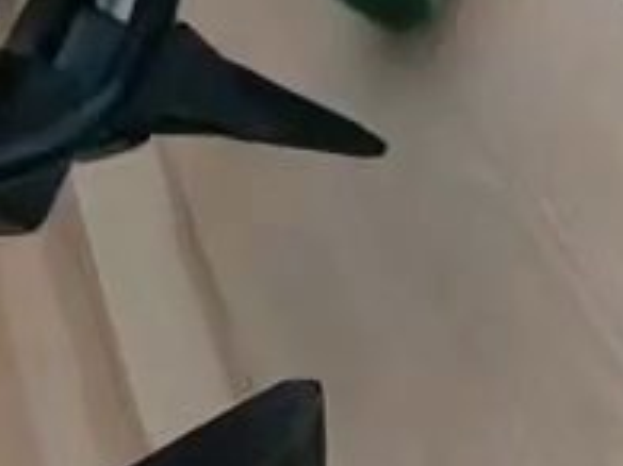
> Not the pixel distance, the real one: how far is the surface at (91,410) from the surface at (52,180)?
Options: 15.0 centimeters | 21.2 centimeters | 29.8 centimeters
21.2 centimeters
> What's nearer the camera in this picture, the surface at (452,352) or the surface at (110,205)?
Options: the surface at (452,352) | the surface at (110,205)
the surface at (452,352)
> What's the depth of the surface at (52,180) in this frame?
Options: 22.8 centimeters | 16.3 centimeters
22.8 centimeters
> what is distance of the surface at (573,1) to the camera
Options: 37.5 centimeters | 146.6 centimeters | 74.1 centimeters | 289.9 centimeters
37.5 centimeters
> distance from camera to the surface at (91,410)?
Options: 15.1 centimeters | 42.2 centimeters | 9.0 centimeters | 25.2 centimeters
42.2 centimeters
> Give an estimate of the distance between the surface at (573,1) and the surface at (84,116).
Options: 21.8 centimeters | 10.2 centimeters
21.8 centimeters
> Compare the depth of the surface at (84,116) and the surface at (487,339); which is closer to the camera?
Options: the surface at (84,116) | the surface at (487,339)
the surface at (84,116)
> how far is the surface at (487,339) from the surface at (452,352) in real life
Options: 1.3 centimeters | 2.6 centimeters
1.3 centimeters
